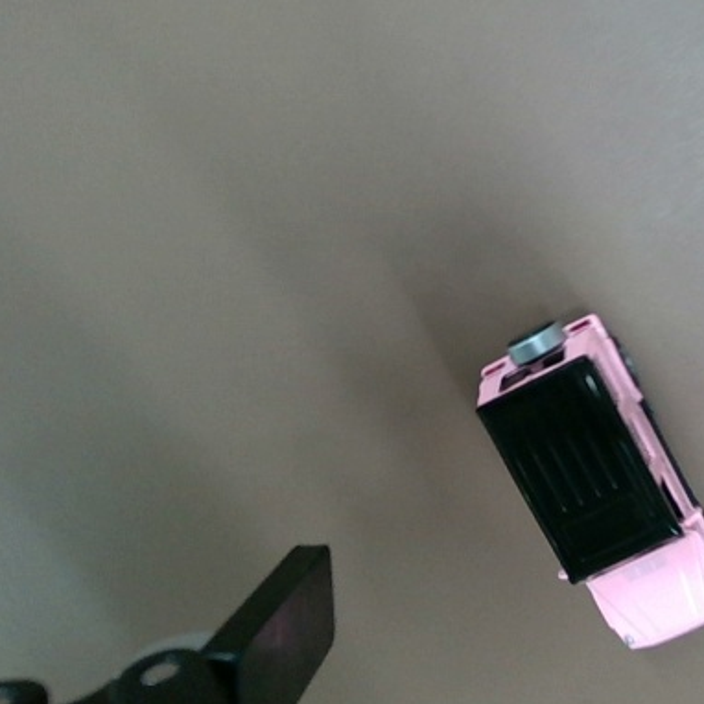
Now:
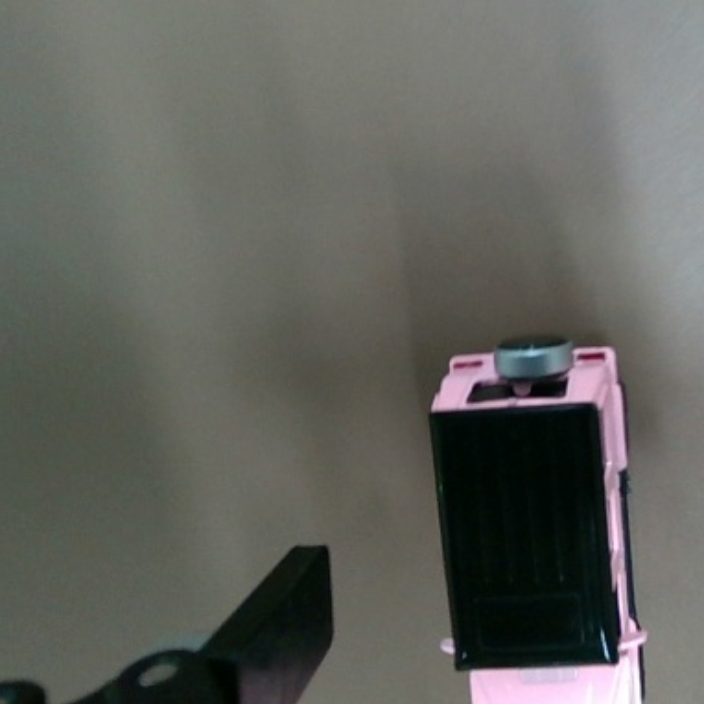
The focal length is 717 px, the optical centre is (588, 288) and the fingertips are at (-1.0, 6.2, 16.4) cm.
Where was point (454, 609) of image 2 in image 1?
[551, 539]
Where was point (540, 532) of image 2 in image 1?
[588, 461]
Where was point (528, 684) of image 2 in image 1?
[634, 580]
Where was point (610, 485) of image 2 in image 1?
[628, 410]
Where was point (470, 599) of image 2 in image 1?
[559, 528]
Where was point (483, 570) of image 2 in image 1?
[559, 503]
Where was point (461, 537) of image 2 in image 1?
[534, 486]
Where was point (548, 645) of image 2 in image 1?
[627, 540]
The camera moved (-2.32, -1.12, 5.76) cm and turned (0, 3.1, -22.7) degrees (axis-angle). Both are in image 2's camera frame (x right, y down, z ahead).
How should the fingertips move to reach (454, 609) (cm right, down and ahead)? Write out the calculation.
Match in image 1: (551, 539)
Lens distortion: small
With the camera's turn undone = (551, 539) rotated by (0, -3.1, 22.7) degrees = (418, 499)
Shift in y = 499 − 609 = -110 px
Pixels from centre = 499 − 288 = 211 px
Depth = (focal length × move down − pixels from centre × move ahead) ÷ shift = (717 × (-1.12) − 211 × 5.76) ÷ (-110) = (-803.04 − 1215.36) ÷ (-110) = -2018.4 ÷ (-110) = 18.3 cm
Right of the camera = (x − centre x) × depth ÷ focal length = (454 − 588) × 18.3 ÷ 717 = -3.4 cm
Down from the camera = (y − centre y) × depth ÷ focal length = (609 − 288) × 18.3 ÷ 717 = 8.2 cm
From the fingertips = (right, down, depth) − fingertips = (-3.4, 8.2, 18.3) − (-1.0, 6.2, 16.4) = (-2.4, 2.0, 1.9) cm
Would the fingertips close on that exact spot? no
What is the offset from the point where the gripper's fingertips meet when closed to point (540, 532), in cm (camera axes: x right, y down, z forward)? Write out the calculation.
Match in image 1: (588, 461)
Lens distortion: small
With the camera's turn undone = (588, 461) rotated by (0, -3.1, 22.7) degrees = (483, 441)
Shift in y = 441 − 532 = -91 px
Pixels from centre = 441 − 288 = 153 px
Depth = (focal length × move down − pixels from centre × move ahead) ÷ shift = (717 × (-1.12) − 153 × 5.76) ÷ (-91) = (-803.04 − 881.28) ÷ (-91) = -1684.32 ÷ (-91) = 18.5 cm
Right of the camera = (x − centre x) × depth ÷ focal length = (540 − 588) × 18.5 ÷ 717 = -1.2 cm
Down from the camera = (y − centre y) × depth ÷ focal length = (532 − 288) × 18.5 ÷ 717 = 6.3 cm
From the fingertips = (right, down, depth) − fingertips = (-1.2, 6.3, 18.5) − (-1.0, 6.2, 16.4) = (-0.2, 0.1, 2.1) cm
Would the fingertips close on that exact spot? no
